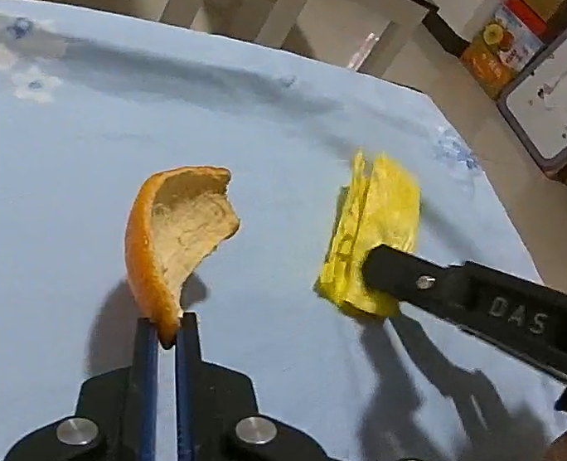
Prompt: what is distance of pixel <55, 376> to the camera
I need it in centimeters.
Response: 13.8

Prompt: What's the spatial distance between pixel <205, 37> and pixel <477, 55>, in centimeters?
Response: 257.0

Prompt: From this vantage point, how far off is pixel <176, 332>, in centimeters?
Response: 11.6

